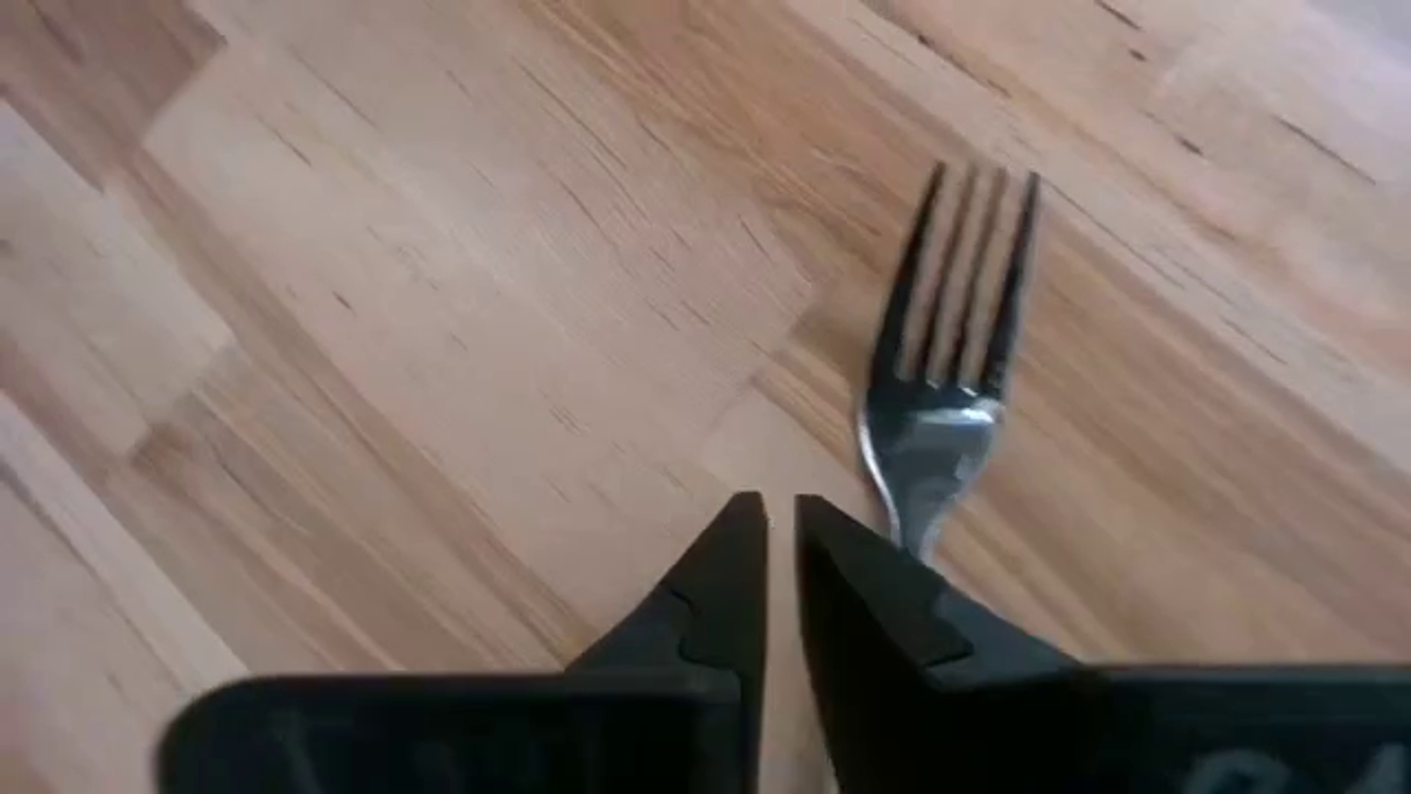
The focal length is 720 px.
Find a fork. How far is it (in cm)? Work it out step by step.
Pixel: (929, 422)
Opposite edges: (875, 344), (1006, 372)
Size in pixels = sqrt((1006 - 875)^2 + (372 - 344)^2) = 134 px
Actual size: about 2.3 cm
Depth = focal length * actual size / size in pixels = 720 * 2.3 / 134 = 12.4 cm
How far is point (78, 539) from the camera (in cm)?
14.5
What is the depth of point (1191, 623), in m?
0.12
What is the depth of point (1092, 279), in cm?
12.5
